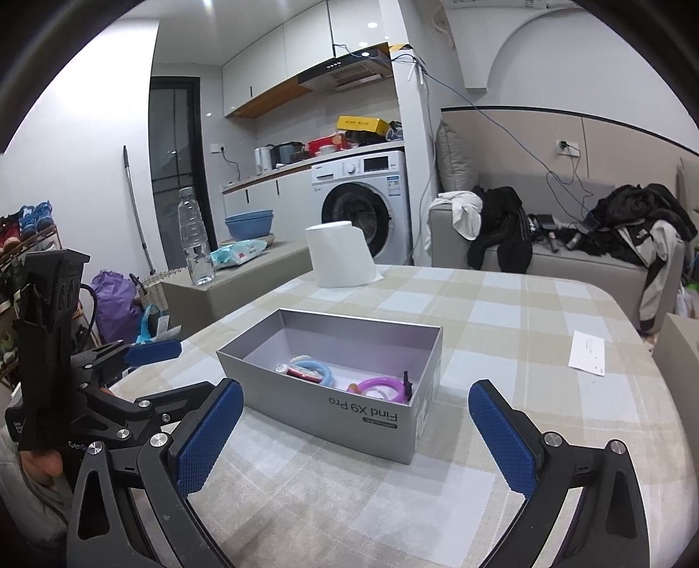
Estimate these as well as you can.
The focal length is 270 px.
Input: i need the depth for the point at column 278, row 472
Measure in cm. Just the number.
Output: 16.8
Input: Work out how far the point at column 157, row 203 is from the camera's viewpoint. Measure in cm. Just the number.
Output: 162.2
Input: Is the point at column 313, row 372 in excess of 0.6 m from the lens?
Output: No
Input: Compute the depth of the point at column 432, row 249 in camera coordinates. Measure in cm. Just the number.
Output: 118.4
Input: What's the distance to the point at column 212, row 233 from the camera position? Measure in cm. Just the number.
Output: 212.1
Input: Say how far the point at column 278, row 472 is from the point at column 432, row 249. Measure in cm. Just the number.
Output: 115.4
